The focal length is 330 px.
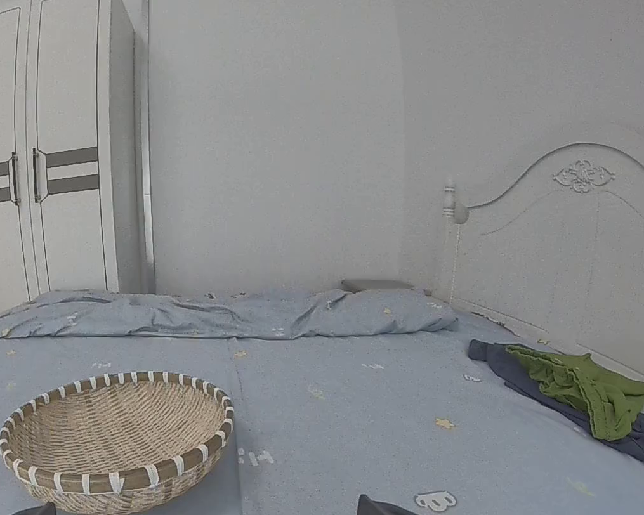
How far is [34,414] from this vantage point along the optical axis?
27.7cm

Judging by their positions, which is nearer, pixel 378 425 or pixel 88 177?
pixel 378 425

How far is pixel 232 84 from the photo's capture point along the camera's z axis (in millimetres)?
1847

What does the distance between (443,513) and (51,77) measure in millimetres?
1850

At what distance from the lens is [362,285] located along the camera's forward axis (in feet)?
6.260

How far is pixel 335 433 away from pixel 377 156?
1935mm

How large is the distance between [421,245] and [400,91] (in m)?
1.001

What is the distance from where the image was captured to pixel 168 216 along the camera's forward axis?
1.761 metres

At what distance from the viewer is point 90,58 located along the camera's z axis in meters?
1.133

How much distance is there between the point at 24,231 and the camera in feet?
3.496

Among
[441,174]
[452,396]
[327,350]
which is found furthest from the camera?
[441,174]

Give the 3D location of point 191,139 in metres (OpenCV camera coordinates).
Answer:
(-0.694, -0.705, 1.786)

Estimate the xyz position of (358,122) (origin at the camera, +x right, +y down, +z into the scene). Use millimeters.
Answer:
(250, -824, 2093)

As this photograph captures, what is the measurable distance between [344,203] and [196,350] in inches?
60.59

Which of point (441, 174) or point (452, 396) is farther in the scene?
point (441, 174)

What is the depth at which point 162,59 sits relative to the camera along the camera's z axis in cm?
170.1

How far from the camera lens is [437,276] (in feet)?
5.679

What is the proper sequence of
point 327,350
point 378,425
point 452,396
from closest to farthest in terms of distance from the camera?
point 378,425 → point 452,396 → point 327,350

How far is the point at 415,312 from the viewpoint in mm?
1098

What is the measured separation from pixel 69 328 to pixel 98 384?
1.702 feet

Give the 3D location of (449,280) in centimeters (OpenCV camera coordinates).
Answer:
(61.7, 8.8, 163.7)

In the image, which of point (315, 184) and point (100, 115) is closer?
point (100, 115)

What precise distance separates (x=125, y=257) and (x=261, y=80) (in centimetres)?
129.8
